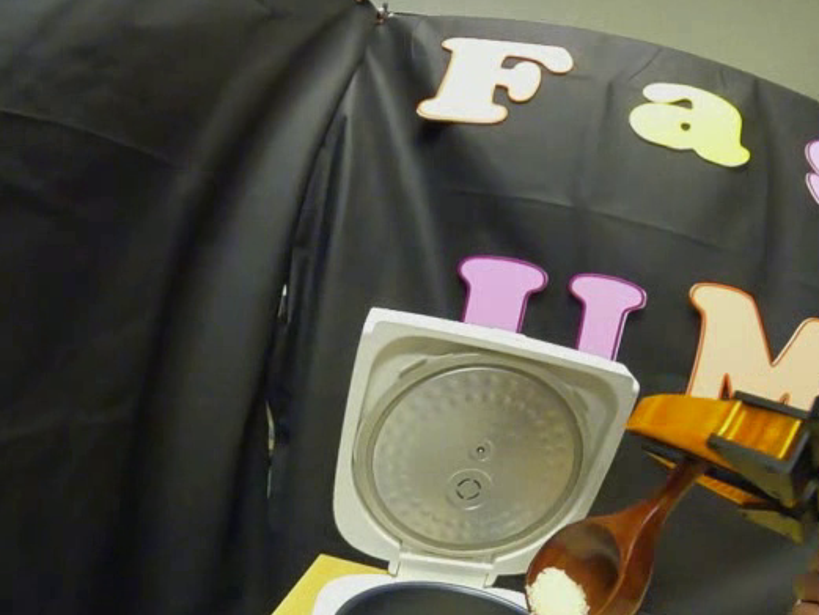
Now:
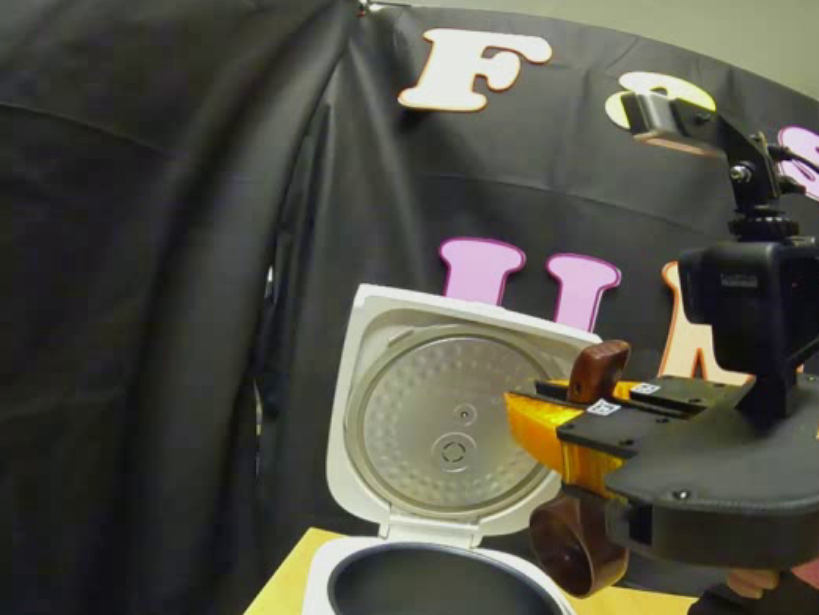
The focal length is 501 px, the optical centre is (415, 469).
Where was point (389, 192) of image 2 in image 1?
[407, 208]
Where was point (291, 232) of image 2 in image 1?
[306, 249]
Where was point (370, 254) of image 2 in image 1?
[386, 273]
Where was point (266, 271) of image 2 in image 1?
[280, 289]
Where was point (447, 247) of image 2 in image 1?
[467, 266]
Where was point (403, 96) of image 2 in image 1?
[421, 108]
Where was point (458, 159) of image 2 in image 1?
[478, 174]
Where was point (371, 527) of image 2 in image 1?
[381, 564]
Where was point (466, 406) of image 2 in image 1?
[482, 441]
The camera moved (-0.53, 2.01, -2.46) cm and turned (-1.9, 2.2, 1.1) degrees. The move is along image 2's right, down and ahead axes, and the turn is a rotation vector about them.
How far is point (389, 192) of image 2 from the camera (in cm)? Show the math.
Same point in image 1: (407, 208)
Lens distortion: too large to triangulate
Estimated depth ≈ 74.6 cm
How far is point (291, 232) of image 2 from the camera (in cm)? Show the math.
Same point in image 1: (306, 249)
Lens distortion: too large to triangulate
Estimated depth ≈ 72.8 cm
